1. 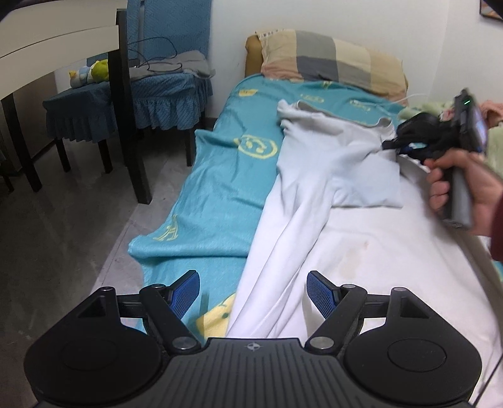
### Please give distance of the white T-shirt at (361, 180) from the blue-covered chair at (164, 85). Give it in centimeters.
Close to 79.7 cm.

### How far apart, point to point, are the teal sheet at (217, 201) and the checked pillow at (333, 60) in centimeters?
Straight line: 88.3 cm.

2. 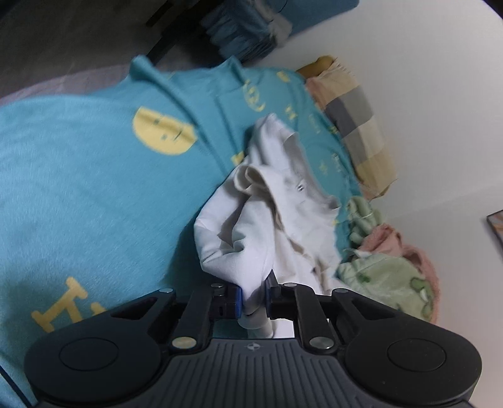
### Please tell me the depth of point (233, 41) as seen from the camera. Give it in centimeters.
That's 78.8 cm.

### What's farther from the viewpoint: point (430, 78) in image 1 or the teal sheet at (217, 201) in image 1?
It would be point (430, 78) in image 1.

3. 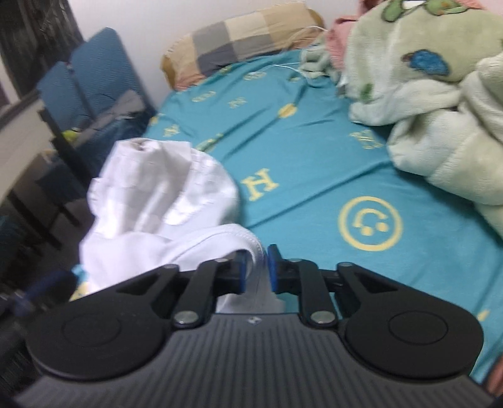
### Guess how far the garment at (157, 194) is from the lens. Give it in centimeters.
26.9 cm from the camera.

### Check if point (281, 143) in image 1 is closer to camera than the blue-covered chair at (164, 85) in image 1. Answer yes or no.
yes

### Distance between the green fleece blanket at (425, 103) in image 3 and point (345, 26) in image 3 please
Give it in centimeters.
Around 36.5 cm, point to point.

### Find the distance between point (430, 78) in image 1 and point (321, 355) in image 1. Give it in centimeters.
It comes to 157.1 cm.

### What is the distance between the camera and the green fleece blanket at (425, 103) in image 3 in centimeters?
The depth is 21.4 cm.

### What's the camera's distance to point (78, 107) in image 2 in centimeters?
It's 15.5 cm away.

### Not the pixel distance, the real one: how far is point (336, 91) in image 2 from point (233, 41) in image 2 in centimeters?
Close to 51.6 cm.

